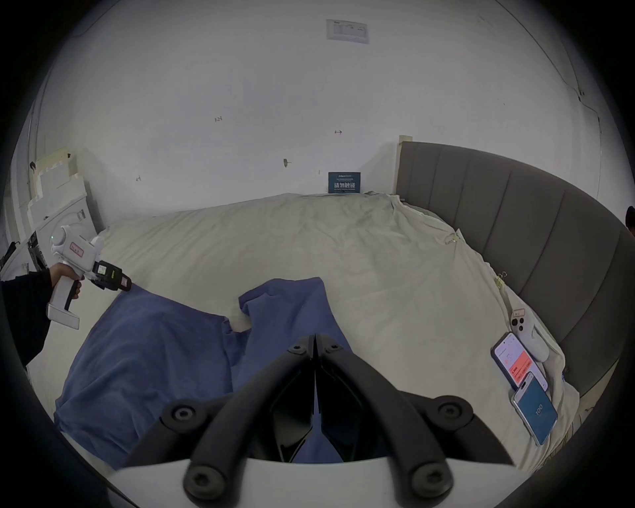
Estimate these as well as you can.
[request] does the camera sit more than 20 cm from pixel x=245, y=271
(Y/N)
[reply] Y
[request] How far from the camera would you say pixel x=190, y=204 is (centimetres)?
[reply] approximately 93 cm
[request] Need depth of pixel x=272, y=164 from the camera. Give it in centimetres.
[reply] approximately 88 cm
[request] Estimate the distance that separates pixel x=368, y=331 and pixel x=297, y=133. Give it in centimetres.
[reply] approximately 92 cm
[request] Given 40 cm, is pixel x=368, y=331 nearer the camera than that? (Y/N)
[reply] Y
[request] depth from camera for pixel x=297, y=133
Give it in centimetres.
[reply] approximately 81 cm
